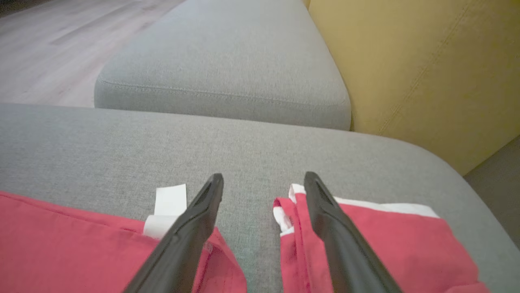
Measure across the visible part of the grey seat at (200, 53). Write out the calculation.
True span ≈ 49.2 cm
Endpoints: (125, 47), (335, 66)
Apparent span = sqrt((335 - 125)^2 + (66 - 47)^2) = 211 px
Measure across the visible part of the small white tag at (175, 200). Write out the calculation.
True span ≈ 2.6 cm
Endpoints: (155, 200), (186, 200)
Apparent span = 186 - 155 = 31 px
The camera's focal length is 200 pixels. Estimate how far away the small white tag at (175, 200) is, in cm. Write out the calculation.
Distance = focal length * true span / apparent span = 200 * 2.6 / 31 = 16.8 cm
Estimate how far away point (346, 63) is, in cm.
51.9
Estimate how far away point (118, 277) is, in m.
0.12
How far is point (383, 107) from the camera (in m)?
0.38
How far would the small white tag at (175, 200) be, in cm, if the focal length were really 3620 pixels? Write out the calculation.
Distance = focal length * true span / apparent span = 3620 * 2.6 / 31 = 303.6 cm
